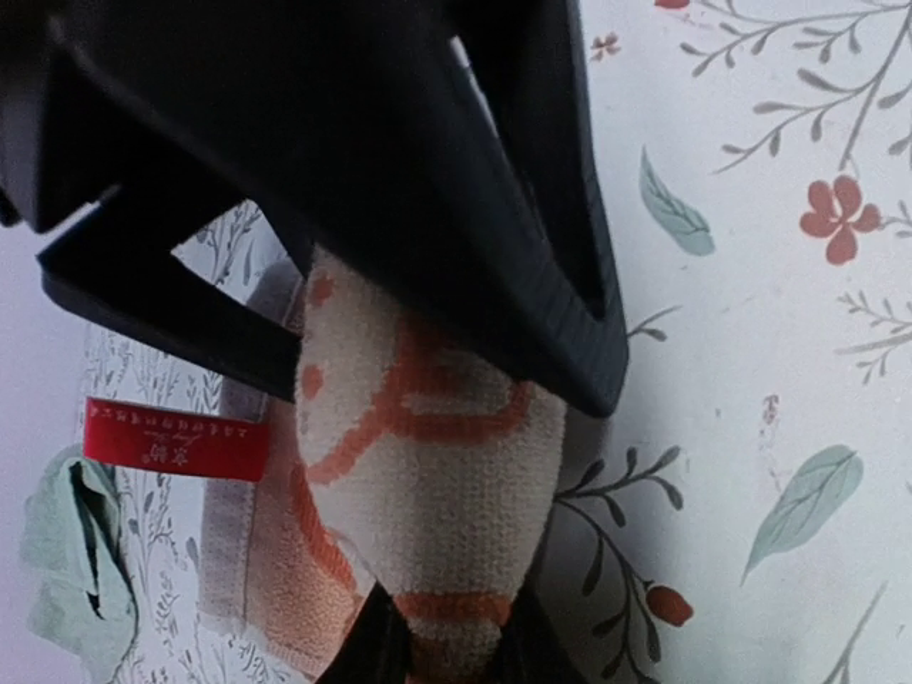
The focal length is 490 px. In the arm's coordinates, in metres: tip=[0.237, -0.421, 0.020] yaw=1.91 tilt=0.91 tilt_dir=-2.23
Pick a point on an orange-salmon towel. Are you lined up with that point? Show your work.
Orange-salmon towel: at (432, 452)
Where the gripper would land if lowered vertically: (494, 567)
Error right in the picture ≈ 0.019 m (as if seen from straight overhead; perspective puts the point's pixel left of the landing spot)
Error up in the picture ≈ 0.026 m
Picture right, in the arm's axes = (cos(yaw), sin(yaw)) = (cos(1.91), sin(1.91)) = (-0.333, 0.943)
Picture up, in the arm's axes = (-sin(yaw), cos(yaw)) = (-0.943, -0.333)
Move = error right × picture right + error up × picture up = 0.019 × (-0.333, 0.943) + 0.026 × (-0.943, -0.333) = (-0.031, 0.009) m
Goal = tip + move = (0.237, -0.421) + (-0.031, 0.009) = (0.206, -0.412) m
Distance to move = √((-0.031)² + 0.009²) = 0.032 m
Lined up (within 0.02 m)? 0.032 ≥ 0.02, so no
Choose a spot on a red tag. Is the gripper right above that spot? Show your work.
Red tag: at (131, 435)
Where the gripper would land if lowered vertically: (494, 567)
Error right in the picture ≈ -0.056 m
Error up in the picture ≈ 0.028 m
Picture right, in the arm's axes = (cos(yaw), sin(yaw)) = (cos(1.91), sin(1.91)) = (-0.333, 0.943)
Picture up, in the arm's axes = (-sin(yaw), cos(yaw)) = (-0.943, -0.333)
Move = error right × picture right + error up × picture up = -0.056 × (-0.333, 0.943) + 0.028 × (-0.943, -0.333) = (-0.008, -0.062) m
Goal = tip + move = (0.237, -0.421) + (-0.008, -0.062) = (0.229, -0.483) m
Distance to move = √((-0.008)² + (-0.062)²) = 0.063 m
Lined up (within 0.02 m)? 0.063 ≥ 0.02, so no
